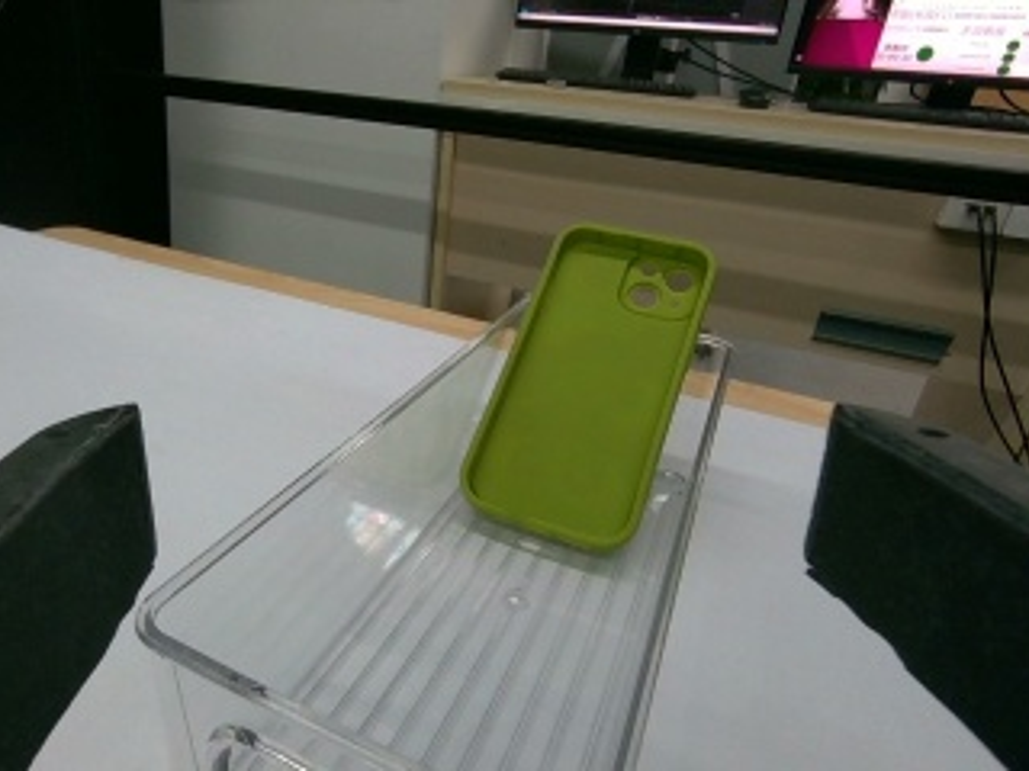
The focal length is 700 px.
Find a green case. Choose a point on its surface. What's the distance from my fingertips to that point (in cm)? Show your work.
Where the fingertips would meet: at (471, 425), depth ≈ 11.2 cm
Green case: at (561, 457), depth ≈ 29.6 cm
Forward = object depth − fingertip depth = 29.6 − 11.2 = 18.4 cm
Right of the fingertips ≈ 5.3 cm
Down from the fingertips ≈ 2.5 cm
Distance = √(forward² + right² + down²) = √(18.4² + 5.3² + 2.5²) = 19.3 cm
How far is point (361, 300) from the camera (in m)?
0.61
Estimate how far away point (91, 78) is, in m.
1.44
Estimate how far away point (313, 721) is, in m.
0.12
